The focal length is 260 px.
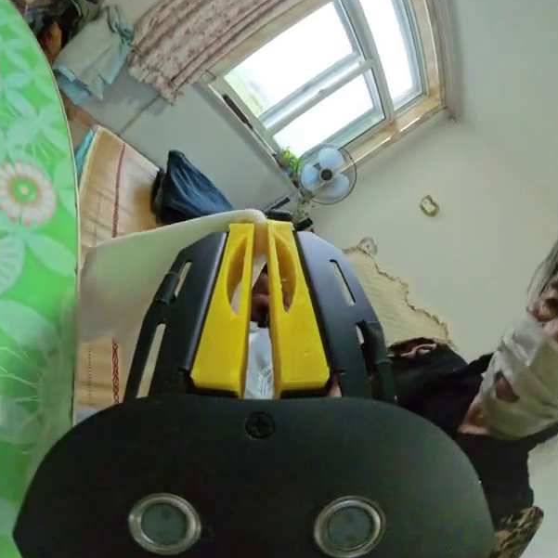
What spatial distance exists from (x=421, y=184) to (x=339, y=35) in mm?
1752

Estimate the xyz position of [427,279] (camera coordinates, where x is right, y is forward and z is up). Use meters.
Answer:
(1.444, 2.355, -0.052)

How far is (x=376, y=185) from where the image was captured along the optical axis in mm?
2746

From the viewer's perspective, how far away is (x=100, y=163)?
0.676m

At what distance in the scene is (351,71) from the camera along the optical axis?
1.909 meters

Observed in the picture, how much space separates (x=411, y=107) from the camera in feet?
8.022

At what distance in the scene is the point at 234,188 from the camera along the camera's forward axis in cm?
240.6

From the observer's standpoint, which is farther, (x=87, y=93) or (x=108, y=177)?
(x=87, y=93)

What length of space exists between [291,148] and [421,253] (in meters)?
1.724

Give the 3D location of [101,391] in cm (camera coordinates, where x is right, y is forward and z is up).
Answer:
(-35.2, 44.4, -25.2)

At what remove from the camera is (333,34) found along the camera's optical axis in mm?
1635

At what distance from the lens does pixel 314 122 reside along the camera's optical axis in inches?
92.63

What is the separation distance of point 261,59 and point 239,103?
0.439 metres

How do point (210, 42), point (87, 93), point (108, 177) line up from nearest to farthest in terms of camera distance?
point (108, 177), point (87, 93), point (210, 42)

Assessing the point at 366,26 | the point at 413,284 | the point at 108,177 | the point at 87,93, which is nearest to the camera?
the point at 108,177

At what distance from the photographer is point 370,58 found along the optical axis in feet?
5.930

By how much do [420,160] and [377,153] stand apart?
52.3 centimetres

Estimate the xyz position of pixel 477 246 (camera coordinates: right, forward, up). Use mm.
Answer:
(1971, 2176, 217)

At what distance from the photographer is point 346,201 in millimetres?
2863

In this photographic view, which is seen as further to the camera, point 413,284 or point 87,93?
point 413,284

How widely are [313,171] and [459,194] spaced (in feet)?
5.446

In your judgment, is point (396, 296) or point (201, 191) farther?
point (396, 296)

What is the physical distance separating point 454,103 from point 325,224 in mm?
2178
